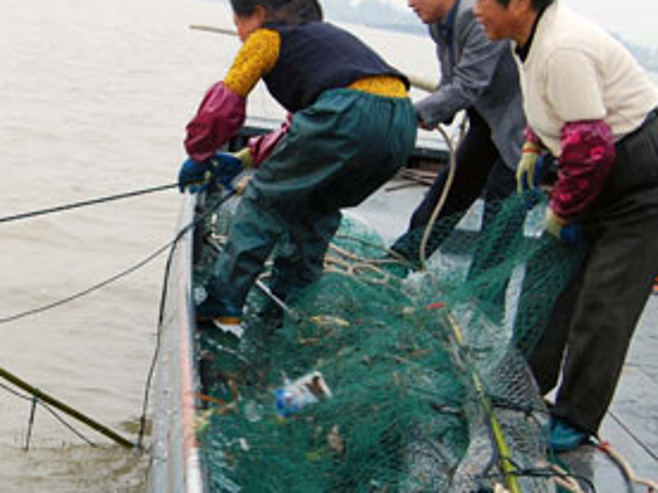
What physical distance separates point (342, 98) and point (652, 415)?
75.2 inches

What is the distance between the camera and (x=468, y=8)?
5.61 meters

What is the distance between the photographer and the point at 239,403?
3912 mm

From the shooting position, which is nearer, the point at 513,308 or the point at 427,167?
the point at 513,308

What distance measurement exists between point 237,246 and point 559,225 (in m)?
1.33

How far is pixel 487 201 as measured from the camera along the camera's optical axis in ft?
20.0

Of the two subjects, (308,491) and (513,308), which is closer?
(308,491)

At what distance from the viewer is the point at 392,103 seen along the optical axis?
475 cm

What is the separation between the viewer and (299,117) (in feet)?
15.4

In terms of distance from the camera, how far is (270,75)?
4814 millimetres

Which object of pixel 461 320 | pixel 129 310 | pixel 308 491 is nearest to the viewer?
pixel 308 491

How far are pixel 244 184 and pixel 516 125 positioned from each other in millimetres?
1396

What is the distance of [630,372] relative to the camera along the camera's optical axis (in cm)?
555

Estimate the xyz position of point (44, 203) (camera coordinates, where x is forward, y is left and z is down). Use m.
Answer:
(12.97, 3.35, -0.52)

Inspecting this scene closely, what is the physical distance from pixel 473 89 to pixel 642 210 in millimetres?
1662

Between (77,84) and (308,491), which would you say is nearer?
(308,491)

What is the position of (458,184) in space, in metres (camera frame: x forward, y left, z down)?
(6.42, -0.72, -0.34)

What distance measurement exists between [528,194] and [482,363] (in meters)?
0.76

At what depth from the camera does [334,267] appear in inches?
225

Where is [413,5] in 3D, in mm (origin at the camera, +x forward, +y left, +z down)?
(5690, -405, -1179)

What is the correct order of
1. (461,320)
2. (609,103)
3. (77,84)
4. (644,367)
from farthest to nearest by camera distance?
(77,84)
(644,367)
(461,320)
(609,103)

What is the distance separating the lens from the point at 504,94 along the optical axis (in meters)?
5.69

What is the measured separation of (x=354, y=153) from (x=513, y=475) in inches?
71.9
